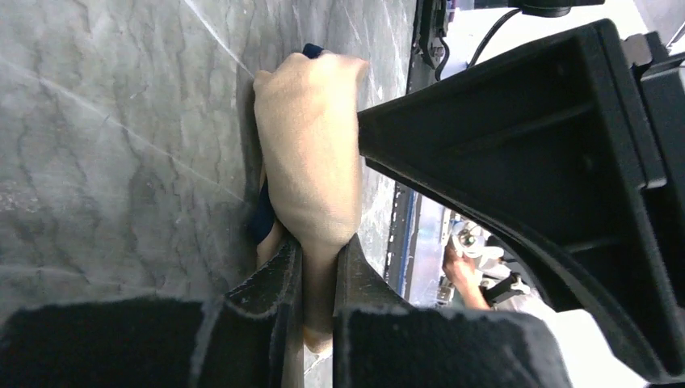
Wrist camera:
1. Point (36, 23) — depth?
6.3cm
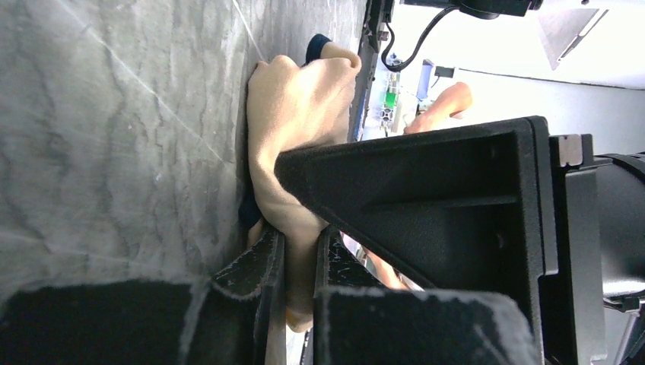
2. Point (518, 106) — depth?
233.9cm
